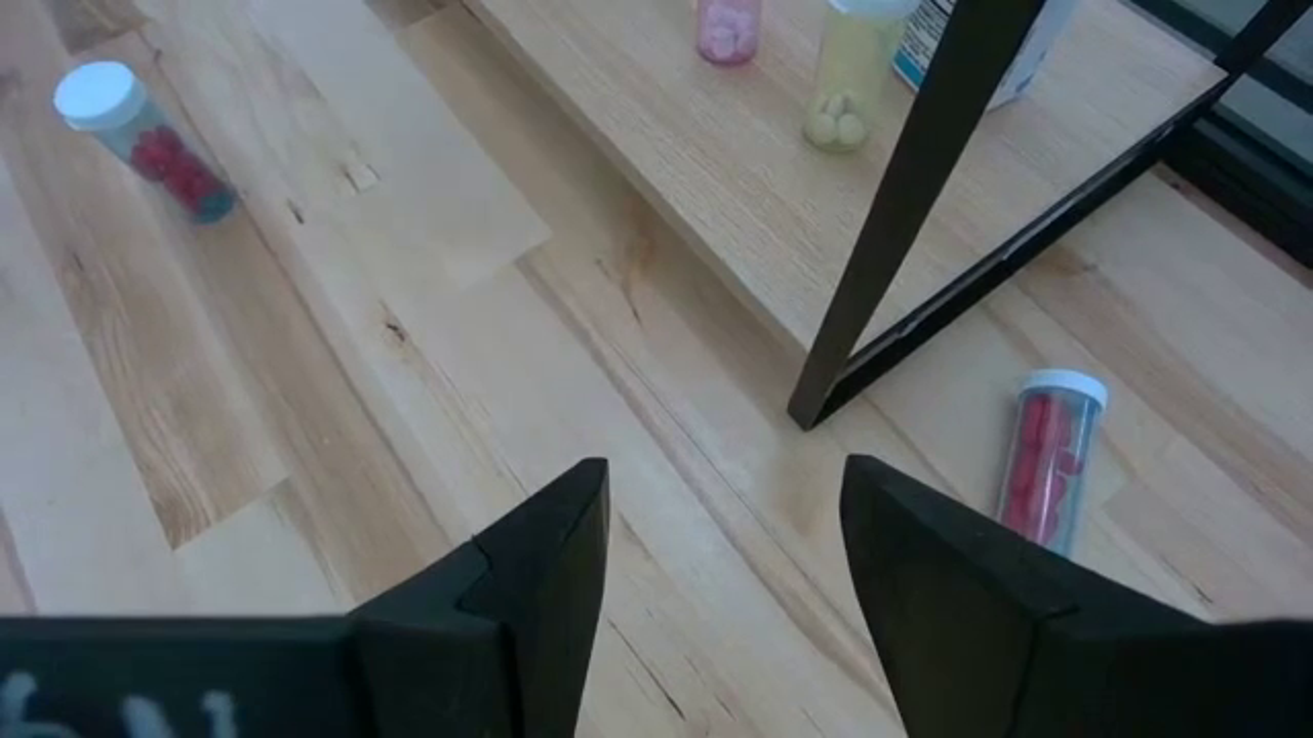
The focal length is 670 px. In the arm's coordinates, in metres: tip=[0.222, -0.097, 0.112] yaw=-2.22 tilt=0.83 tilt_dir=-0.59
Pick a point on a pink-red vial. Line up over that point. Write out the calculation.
Pink-red vial: pixel (1063, 396)
Spot straight below the gripper: (719, 597)
Error right in the picture ~ 0.115 m
Error up in the picture ~ 0.060 m
Picture right, in the arm's axes = (cos(yaw), sin(yaw)) = (cos(-2.22), sin(-2.22)) = (-0.605, -0.797)
Picture up, in the arm's axes = (-sin(yaw), cos(yaw)) = (0.797, -0.605)
Move = error right * picture right + error up * picture up = 0.115 * (-0.605, -0.797) + 0.060 * (0.797, -0.605) = (-0.022, -0.128) m
Target = tip + move = (0.222, -0.097) + (-0.022, -0.128) = (0.200, -0.225) m
Distance to move = sqrt((-0.022)**2 + (-0.128)**2) = 0.130 m
Lined up before moving (within 0.02 m)? 0.130 >= 0.02, so no
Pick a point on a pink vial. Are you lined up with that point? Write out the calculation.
Pink vial: pixel (735, 37)
Spot straight below the gripper: (719, 597)
Error right in the picture ~ 0.010 m
Error up in the picture ~ 0.185 m
Picture right, in the arm's axes = (cos(yaw), sin(yaw)) = (cos(-2.22), sin(-2.22)) = (-0.605, -0.797)
Picture up, in the arm's axes = (-sin(yaw), cos(yaw)) = (0.797, -0.605)
Move = error right * picture right + error up * picture up = 0.010 * (-0.605, -0.797) + 0.185 * (0.797, -0.605) = (0.141, -0.120) m
Target = tip + move = (0.222, -0.097) + (0.141, -0.120) = (0.363, -0.217) m
Distance to move = sqrt(0.141**2 + (-0.120)**2) = 0.185 m
Lined up (within 0.02 m)? 0.185 >= 0.02, so no
